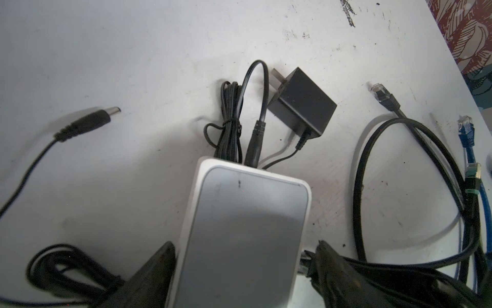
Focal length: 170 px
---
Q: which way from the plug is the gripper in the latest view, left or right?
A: right
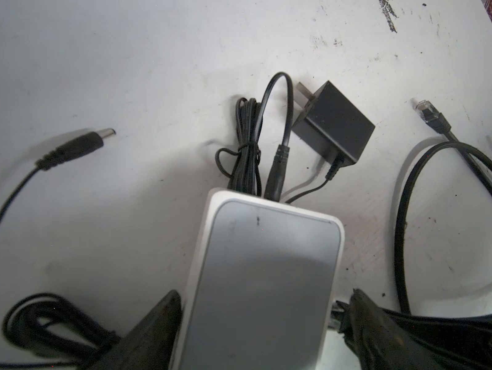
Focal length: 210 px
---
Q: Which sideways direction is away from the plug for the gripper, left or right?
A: right
